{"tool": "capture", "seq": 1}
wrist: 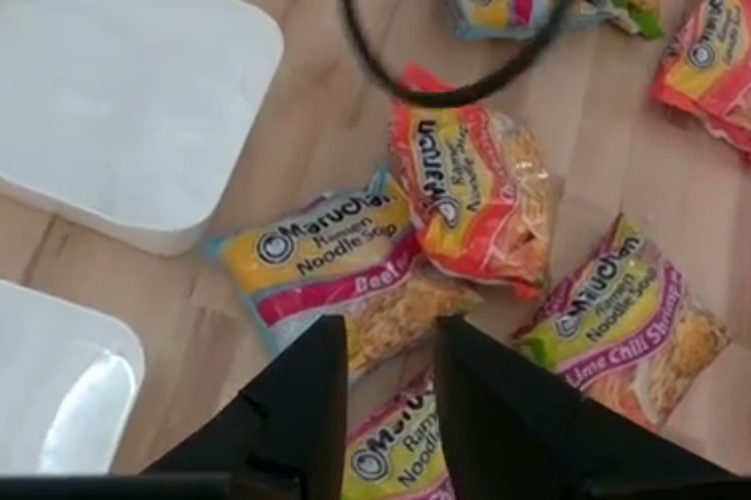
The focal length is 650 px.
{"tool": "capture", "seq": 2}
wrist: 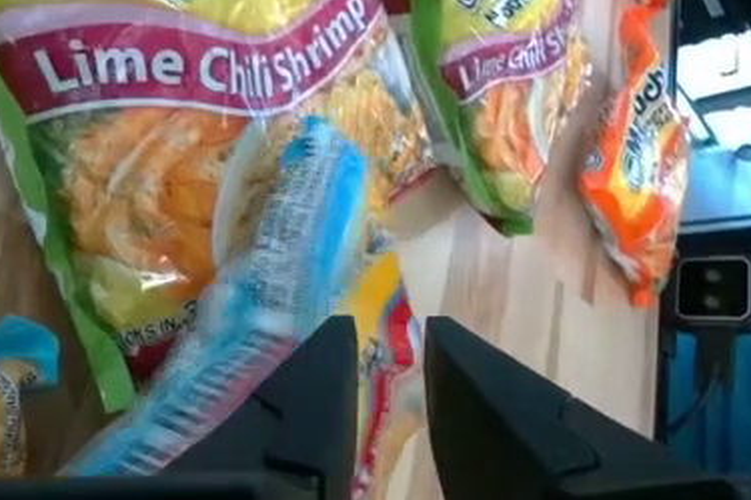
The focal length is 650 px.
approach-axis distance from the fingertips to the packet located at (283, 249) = 26 millimeters.
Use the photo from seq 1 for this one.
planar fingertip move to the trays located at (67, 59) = Left: 180 millimeters and up: 19 millimeters.
